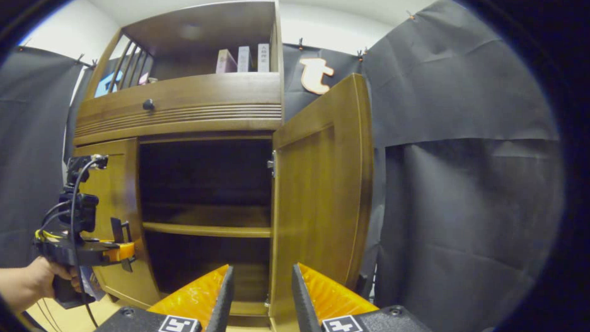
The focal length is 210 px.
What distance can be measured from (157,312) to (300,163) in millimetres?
214

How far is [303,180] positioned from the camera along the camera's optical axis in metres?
0.228

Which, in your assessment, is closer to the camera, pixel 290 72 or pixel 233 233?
pixel 233 233

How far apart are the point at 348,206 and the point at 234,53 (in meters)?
0.909

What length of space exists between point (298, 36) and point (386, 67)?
763mm

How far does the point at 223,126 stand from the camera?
376mm

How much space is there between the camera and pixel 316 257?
17.2cm

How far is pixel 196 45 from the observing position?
0.742 meters

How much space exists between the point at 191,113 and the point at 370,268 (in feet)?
4.077

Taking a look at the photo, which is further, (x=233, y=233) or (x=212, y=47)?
(x=212, y=47)

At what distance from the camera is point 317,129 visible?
18.4 centimetres

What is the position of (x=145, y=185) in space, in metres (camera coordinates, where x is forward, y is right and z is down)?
(0.659, -0.608, 0.074)

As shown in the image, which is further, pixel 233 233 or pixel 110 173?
pixel 233 233

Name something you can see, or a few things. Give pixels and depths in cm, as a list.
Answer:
- knob [147, 105]: 33.3 cm

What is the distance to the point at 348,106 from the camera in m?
0.128

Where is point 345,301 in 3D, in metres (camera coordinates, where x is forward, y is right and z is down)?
(0.081, 0.030, 0.077)

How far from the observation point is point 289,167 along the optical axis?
0.297m

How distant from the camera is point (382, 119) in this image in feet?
3.450
